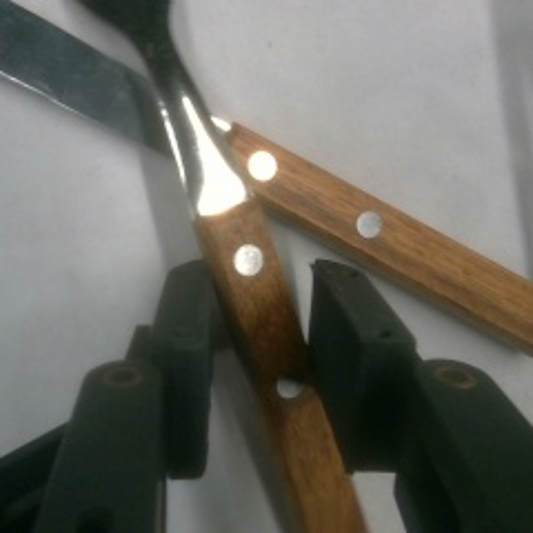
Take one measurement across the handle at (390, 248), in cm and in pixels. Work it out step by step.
Physical span ≈ 1.4 cm
Edge pixels: (378, 272), (408, 218)
Span in the image = sqrt((408 - 378)^2 + (272 - 218)^2) = 62 px
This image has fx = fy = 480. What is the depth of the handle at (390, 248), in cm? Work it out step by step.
Depth = focal length * physical span / span in the image = 480 * 1.4 / 62 = 10.8 cm
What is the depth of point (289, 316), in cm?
8.7
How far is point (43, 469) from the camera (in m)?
0.06
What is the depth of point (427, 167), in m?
0.12
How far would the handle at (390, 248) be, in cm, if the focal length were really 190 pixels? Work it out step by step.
Depth = focal length * physical span / span in the image = 190 * 1.4 / 62 = 4.3 cm
